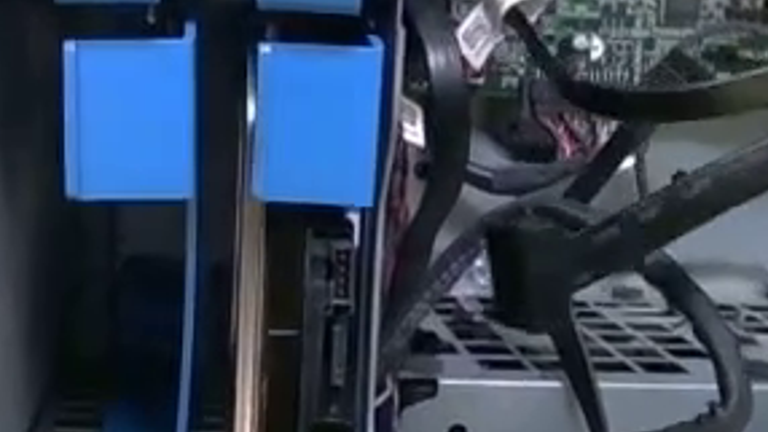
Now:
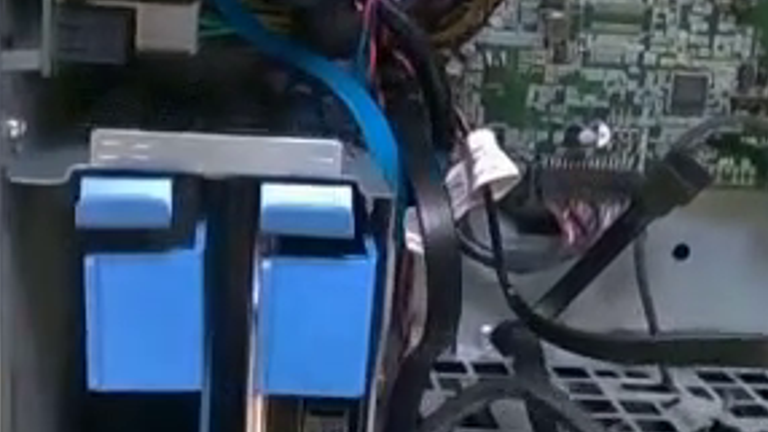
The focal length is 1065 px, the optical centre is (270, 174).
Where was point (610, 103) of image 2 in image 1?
[602, 13]
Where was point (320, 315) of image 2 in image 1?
[323, 106]
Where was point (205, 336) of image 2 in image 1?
[194, 142]
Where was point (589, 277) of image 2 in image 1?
[588, 196]
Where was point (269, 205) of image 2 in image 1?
out of view
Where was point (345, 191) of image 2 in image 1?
out of view
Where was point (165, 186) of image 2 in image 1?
out of view
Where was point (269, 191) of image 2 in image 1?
out of view
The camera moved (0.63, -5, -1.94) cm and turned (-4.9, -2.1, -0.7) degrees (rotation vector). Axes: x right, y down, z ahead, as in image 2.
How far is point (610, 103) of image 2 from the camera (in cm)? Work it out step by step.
Same point in image 1: (602, 13)
Lens distortion: small
Corrected for the turn = (602, 13) rotated by (4.9, 2.1, 0.7) degrees = (654, -80)
Disparity in y = -80 - 103 = -183 px
Pixels from centre = -80 - 174 = -254 px
Depth = (focal length × move down - pixels from centre × move ahead) / disparity = (1065 × (-5) - (-254) × (-1.94)) / (-183) = (-5325 - 492.76) / (-183) = -5817.76 / (-183) = 31.8 cm
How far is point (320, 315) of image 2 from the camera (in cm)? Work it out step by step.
Same point in image 1: (323, 106)
Lens distortion: small
Corrected for the turn = (323, 106) rotated by (4.9, 2.1, 0.7) degrees = (364, 14)
Disparity in y = 14 - 315 = -301 px
Pixels from centre = 14 - 174 = -160 px
Depth = (focal length × move down - pixels from centre × move ahead) / disparity = (1065 × (-5) - (-160) × (-1.94)) / (-301) = (-5325 - 310.4) / (-301) = -5635.4 / (-301) = 18.7 cm
